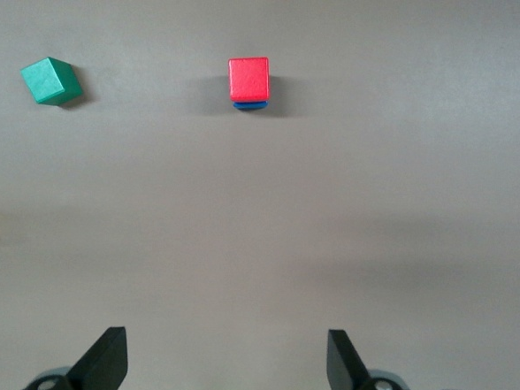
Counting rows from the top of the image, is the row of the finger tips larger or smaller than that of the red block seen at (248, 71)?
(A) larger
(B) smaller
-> (A) larger
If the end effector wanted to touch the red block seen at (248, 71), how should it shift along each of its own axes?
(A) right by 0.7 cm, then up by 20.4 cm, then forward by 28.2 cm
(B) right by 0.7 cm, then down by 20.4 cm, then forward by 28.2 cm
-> (A) right by 0.7 cm, then up by 20.4 cm, then forward by 28.2 cm
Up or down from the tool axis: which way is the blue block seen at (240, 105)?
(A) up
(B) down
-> (A) up
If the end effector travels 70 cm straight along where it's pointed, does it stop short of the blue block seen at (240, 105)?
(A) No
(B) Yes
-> (A) No
